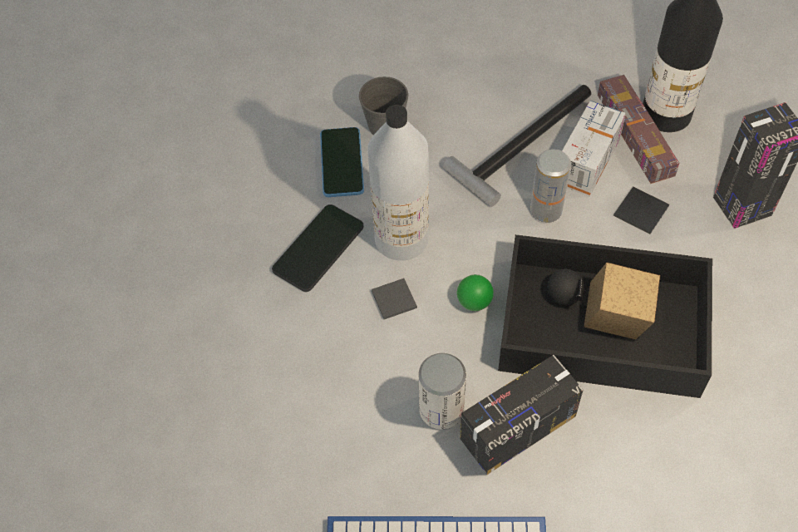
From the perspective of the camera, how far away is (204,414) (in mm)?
1567

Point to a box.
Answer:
[519, 414]

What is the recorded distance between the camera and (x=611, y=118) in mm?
1753

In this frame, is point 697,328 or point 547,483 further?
point 697,328

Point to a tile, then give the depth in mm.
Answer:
(641, 210), 1737 mm

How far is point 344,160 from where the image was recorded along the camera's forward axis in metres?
1.80

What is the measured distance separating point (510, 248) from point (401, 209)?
0.23 metres

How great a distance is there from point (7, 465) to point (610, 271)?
3.017ft

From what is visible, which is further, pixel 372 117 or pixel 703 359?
pixel 372 117

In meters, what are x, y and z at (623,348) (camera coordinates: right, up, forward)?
(0.340, -0.126, 1.604)

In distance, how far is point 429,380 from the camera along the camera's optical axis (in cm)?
145.2

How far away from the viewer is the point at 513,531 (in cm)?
144.6

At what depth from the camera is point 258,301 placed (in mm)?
1669

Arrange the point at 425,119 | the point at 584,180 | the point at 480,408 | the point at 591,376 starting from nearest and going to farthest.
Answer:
the point at 480,408
the point at 591,376
the point at 584,180
the point at 425,119

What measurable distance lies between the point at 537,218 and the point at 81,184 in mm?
775

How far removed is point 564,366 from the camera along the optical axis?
1.54m

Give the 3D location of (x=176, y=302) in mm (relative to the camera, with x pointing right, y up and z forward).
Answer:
(-352, -57, 1672)

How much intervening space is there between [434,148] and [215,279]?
440 mm

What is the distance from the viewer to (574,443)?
1.53 m
